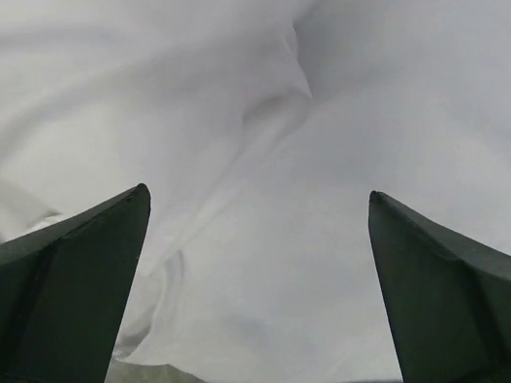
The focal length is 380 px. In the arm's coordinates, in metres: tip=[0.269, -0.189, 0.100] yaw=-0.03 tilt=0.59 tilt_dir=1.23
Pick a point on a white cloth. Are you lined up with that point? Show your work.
White cloth: pixel (135, 55)
Going straight down, the gripper lands at: (235, 137)
Gap right in the image ≈ -0.052 m
Gap up in the image ≈ 0.048 m
Image right, in the arm's axes = (cos(yaw), sin(yaw)) = (cos(-0.03), sin(-0.03)) = (1.000, -0.030)
Image up, in the arm's axes = (-sin(yaw), cos(yaw)) = (0.030, 1.000)
Move = gap right × image right + gap up × image up = -0.052 × (1.000, -0.030) + 0.048 × (0.030, 1.000) = (-0.051, 0.050) m
Target = tip + move = (0.269, -0.189) + (-0.051, 0.050) = (0.218, -0.139) m
Distance to move = √((-0.051)² + 0.050²) = 0.071 m
Lined up (within 0.02 m)? 0.071 ≥ 0.02, so no
